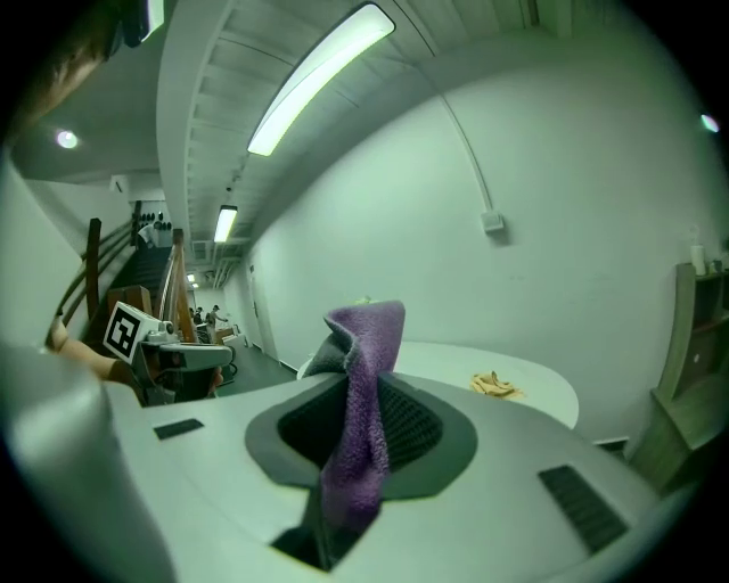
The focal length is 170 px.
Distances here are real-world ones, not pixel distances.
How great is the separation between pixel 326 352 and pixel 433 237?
89.1 centimetres

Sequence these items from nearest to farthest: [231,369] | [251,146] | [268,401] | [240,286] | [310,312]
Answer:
[268,401], [251,146], [310,312], [231,369], [240,286]

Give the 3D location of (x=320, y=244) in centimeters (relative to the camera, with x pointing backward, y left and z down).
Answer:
(-145.7, 37.7, -39.7)

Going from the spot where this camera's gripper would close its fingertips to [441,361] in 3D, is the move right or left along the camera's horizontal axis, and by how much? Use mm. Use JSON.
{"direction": "right", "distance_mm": 360}

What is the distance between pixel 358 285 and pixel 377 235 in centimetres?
38.4

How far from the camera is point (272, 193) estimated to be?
2.000 metres

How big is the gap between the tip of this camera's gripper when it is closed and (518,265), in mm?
867

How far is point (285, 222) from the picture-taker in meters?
1.840

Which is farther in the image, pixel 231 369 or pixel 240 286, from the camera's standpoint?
pixel 240 286

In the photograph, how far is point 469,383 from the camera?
1.690 feet

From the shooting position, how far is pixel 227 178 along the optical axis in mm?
1420

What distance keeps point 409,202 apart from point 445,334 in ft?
2.503

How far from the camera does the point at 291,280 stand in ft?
6.322

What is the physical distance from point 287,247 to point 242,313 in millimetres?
3723

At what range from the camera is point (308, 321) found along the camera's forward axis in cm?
180.3

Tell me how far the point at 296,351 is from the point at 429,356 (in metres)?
1.891

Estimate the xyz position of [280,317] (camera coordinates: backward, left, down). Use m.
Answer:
(-2.320, 1.190, 0.396)

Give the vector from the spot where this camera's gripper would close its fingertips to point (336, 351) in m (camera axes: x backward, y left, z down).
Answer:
(0.000, 0.010, -0.013)

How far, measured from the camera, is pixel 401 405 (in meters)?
0.077

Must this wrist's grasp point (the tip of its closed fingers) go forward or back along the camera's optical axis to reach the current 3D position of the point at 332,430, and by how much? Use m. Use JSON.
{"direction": "back", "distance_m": 0.026}

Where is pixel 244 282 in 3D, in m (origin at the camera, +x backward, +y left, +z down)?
(-3.612, 2.829, -0.157)

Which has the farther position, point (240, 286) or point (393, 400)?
point (240, 286)

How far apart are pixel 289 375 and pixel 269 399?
2763 millimetres

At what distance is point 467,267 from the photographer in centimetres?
76.1

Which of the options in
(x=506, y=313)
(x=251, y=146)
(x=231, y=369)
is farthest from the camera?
(x=231, y=369)

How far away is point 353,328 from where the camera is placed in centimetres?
11.5

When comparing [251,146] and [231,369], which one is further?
[231,369]
